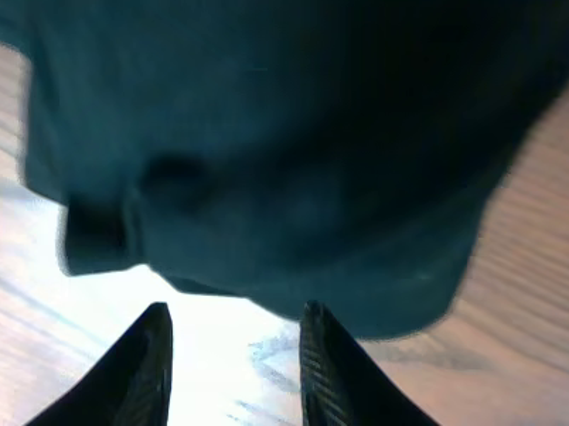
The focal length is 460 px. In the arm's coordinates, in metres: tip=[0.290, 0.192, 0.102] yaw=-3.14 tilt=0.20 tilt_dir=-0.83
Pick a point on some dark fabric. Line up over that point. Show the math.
Dark fabric: at (305, 70)
Where the gripper would land: (269, 190)
Offset right in the image ≈ 0.011 m
Offset up in the image ≈ 0.047 m
Image right, in the arm's axes = (cos(yaw), sin(yaw)) = (cos(-3.14), sin(-3.14)) = (-1.000, -0.002)
Image up, in the arm's axes = (-sin(yaw), cos(yaw)) = (0.002, -1.000)
Move = offset right * image right + offset up * image up = 0.011 * (-1.000, -0.002) + 0.047 * (0.002, -1.000) = (-0.011, -0.047) m
Target = tip + move = (0.290, 0.192) + (-0.011, -0.047) = (0.279, 0.145) m
Length of the move = sqrt((-0.011)^2 + (-0.047)^2) = 0.048 m
Lined up to begin with (within 0.02 m)? 0.048 >= 0.02, so no
